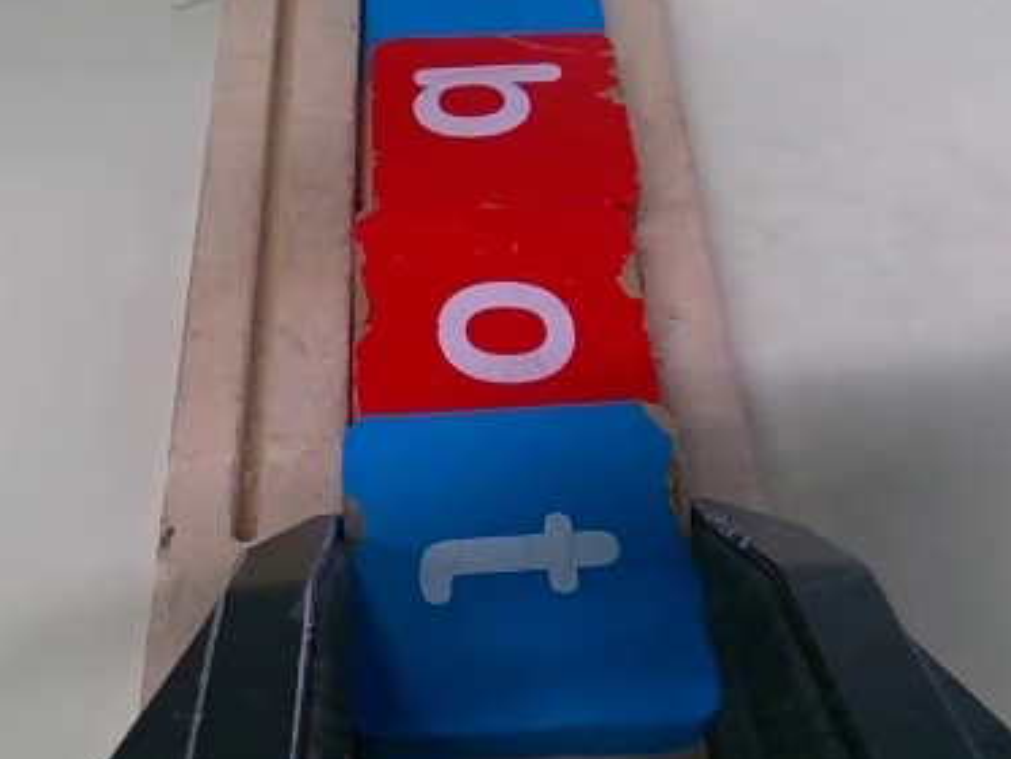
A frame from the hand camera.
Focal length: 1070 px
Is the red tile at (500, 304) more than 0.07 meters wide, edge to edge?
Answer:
no
